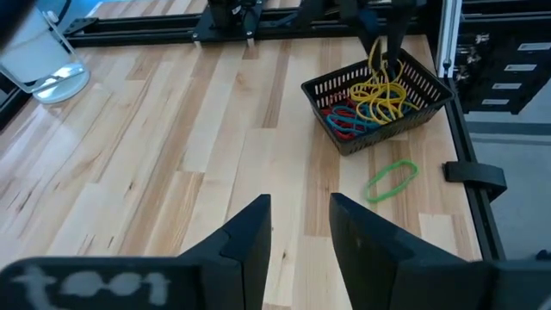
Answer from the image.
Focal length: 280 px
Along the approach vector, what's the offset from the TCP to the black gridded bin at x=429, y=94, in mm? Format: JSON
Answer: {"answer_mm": 268}
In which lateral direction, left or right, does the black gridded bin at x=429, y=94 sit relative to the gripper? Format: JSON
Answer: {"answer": "right"}
